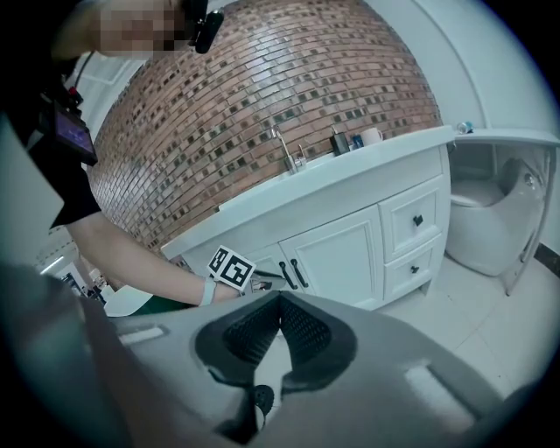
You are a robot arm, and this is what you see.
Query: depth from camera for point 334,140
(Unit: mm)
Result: about 563 millimeters
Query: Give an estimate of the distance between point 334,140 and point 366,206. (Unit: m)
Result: about 0.448 meters
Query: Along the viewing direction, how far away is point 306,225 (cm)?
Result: about 33.9 centimeters
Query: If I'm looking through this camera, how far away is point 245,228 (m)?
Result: about 0.344 meters
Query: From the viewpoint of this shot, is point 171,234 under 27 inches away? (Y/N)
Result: N
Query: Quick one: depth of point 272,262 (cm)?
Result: about 39.2 centimeters
